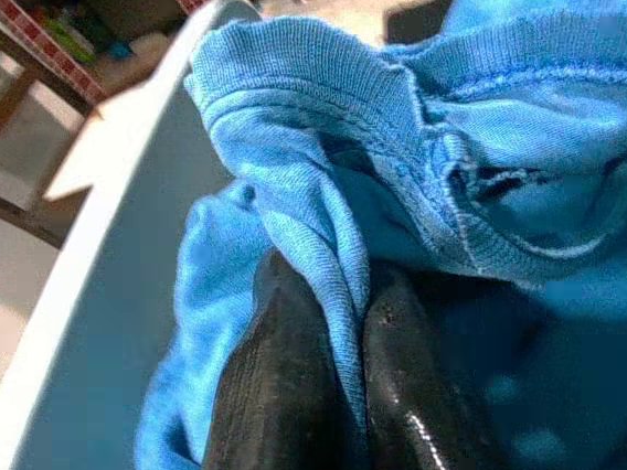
Query: Depth to point (227, 157), please. Answer in a sentence.
Result: The picture puts point (227, 157) at a depth of 82 millimetres.
Query: Which would the camera see as farther away: point (378, 93) or point (61, 72)? Answer in a sentence.
Result: Comparing point (61, 72) and point (378, 93), the more distant object is point (61, 72).
Query: Distance, point (98, 271) to point (354, 216)? Answer in a sentence.
Result: A straight line from point (98, 271) to point (354, 216) would be 188 millimetres long.
Query: Which is nearer to the camera, would you say: point (521, 108) or point (98, 271)? Answer in a sentence.
Result: Of the two, point (521, 108) and point (98, 271), the one nearest the camera is point (521, 108).
Query: what's the real distance point (227, 157) to point (521, 108)
Answer in a sentence.
Result: In the real scene, point (227, 157) and point (521, 108) are separated by 54 millimetres, point to point.
